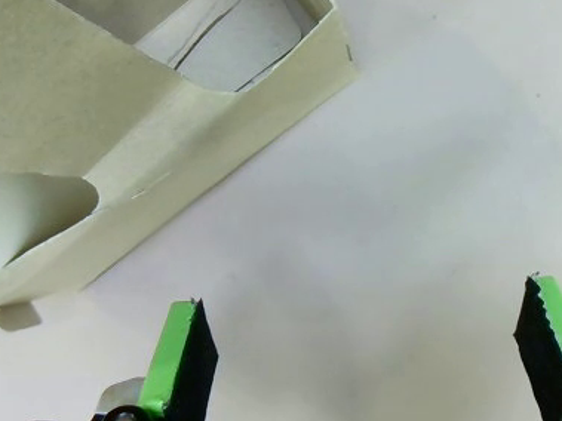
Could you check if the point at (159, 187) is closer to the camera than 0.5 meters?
Yes.
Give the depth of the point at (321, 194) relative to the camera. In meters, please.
That's 0.240 meters.
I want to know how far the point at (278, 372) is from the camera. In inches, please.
Somewhere near 9.7 inches.
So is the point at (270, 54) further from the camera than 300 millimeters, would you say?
No.
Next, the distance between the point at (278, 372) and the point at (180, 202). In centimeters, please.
My estimate is 9.1 centimeters.
